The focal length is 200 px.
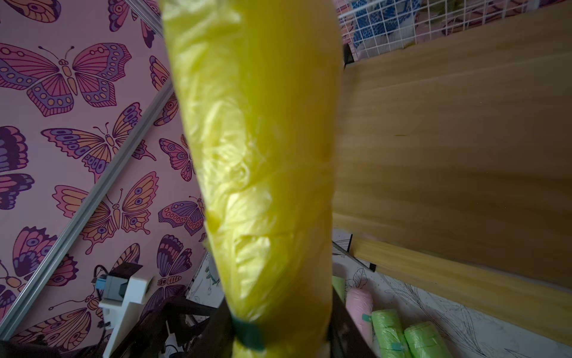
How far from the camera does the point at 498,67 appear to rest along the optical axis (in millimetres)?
158

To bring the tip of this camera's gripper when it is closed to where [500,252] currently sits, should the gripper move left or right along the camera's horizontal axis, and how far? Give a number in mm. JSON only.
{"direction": "right", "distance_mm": 124}

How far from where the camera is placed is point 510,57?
0.514ft

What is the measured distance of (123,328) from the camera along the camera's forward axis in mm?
238

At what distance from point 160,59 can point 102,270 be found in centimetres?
64.0

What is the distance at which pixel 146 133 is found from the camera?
0.651 metres

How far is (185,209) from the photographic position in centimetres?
77.2

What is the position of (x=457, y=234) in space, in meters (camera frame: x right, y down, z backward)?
(0.113, 0.035, -0.128)

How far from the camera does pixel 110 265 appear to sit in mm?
622

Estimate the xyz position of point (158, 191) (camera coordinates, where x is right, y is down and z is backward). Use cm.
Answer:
(-42.2, 5.3, -69.4)

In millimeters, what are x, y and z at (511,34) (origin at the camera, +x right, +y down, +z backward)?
(190, -107, -164)

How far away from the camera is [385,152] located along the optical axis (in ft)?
0.587

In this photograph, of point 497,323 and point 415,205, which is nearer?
point 415,205

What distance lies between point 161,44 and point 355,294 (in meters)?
0.858

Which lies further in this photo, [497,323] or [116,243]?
[116,243]

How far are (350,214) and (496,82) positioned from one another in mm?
145

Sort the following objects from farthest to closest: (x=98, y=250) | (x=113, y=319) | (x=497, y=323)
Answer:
(x=98, y=250) → (x=497, y=323) → (x=113, y=319)

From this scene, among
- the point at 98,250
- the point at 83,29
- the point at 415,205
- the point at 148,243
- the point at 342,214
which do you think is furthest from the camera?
the point at 148,243

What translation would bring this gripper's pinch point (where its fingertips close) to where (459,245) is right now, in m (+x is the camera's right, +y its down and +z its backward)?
(0.111, -0.010, -0.030)

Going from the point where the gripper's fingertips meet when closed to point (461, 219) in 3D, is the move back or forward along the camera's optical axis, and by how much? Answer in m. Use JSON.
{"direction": "forward", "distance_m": 0.034}

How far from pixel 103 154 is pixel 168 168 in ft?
0.575

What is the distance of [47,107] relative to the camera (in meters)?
0.497

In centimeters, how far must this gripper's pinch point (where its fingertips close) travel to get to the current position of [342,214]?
9.9

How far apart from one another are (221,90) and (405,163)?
166 millimetres

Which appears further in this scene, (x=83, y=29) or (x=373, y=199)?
(x=83, y=29)

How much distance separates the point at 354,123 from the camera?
8.46 inches

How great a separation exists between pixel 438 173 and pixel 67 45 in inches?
31.94
